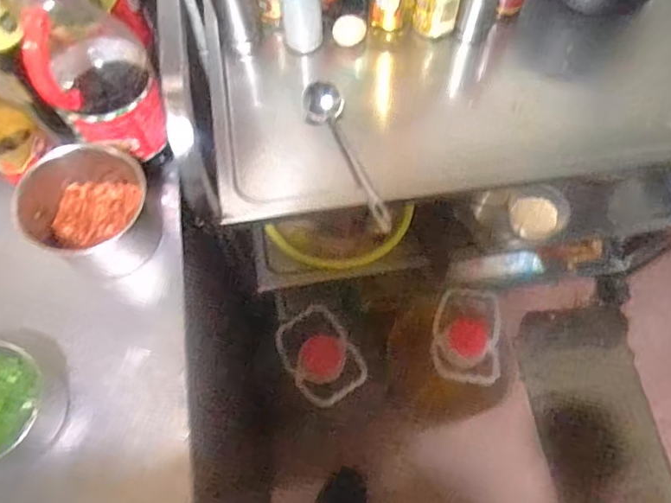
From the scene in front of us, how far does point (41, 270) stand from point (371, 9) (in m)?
0.57

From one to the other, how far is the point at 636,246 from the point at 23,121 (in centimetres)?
126.6

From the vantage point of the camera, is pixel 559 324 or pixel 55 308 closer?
pixel 55 308

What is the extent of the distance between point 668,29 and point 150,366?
1128mm

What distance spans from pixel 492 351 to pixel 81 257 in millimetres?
678

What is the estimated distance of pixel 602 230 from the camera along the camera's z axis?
121.2cm

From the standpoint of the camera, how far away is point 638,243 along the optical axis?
1.23m

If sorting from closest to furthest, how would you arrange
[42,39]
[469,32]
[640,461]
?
[42,39] < [469,32] < [640,461]

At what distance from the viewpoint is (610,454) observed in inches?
50.50

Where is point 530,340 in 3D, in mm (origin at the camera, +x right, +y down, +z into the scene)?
(536, 246, 1404)

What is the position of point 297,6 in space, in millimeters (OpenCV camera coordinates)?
(-53, -343, 740)

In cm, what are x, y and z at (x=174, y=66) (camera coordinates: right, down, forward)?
(-18.4, -21.3, 62.0)

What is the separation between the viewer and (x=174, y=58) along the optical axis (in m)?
0.62

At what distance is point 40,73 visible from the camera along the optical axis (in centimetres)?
53.2

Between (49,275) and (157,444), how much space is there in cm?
22.8

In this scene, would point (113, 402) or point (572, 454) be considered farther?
point (572, 454)

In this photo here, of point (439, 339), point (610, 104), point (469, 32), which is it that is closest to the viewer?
point (469, 32)

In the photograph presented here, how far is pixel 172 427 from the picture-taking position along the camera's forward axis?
2.003ft

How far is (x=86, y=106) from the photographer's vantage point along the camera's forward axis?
1.912ft

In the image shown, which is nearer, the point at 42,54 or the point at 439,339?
the point at 42,54

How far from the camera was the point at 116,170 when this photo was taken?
2.188 ft

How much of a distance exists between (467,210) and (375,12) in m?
0.45

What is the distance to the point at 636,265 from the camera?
1.27m
